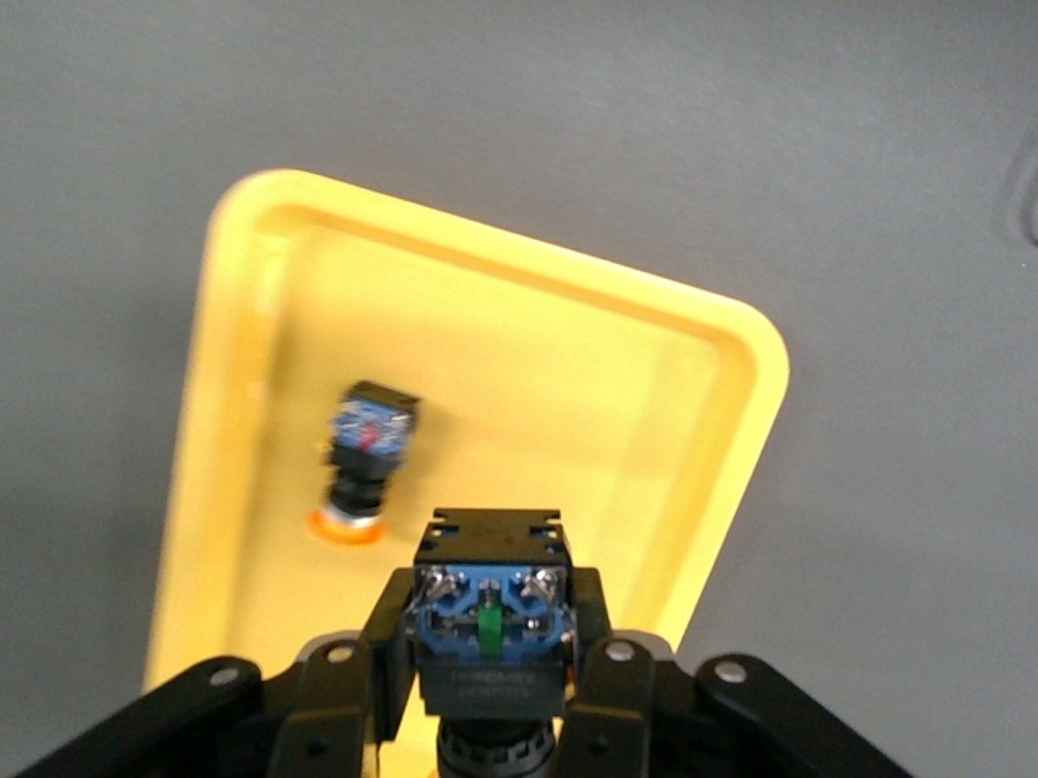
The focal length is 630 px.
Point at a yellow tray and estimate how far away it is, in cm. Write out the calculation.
Location: (589, 388)
Edge pixels: (182, 422), (737, 504)
Apparent span = √((737 - 182)² + (504 - 422)²) = 561 px
True span ≈ 26.9 cm
Depth = focal length × true span / apparent span = 630 × 26.9 / 561 = 30.2 cm
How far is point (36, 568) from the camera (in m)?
0.355
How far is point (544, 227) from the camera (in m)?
0.299
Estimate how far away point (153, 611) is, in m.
0.361
